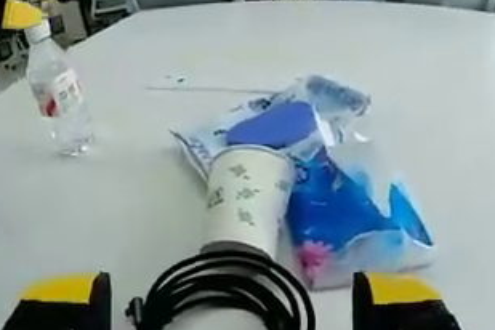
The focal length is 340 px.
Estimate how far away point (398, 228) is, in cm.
20.0
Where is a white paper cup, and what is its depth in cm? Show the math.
Pixel: (250, 175)
Endpoints: (208, 195), (286, 204)
Span in pixels = sqrt((286 - 208)^2 + (204 - 195)^2) = 79 px
Real span ≈ 5.8 cm
Depth = focal length * real span / span in pixels = 340 * 5.8 / 79 = 25.0 cm
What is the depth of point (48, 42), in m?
0.365
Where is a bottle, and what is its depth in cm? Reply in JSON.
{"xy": [52, 77], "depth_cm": 36.7}
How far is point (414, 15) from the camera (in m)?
0.741
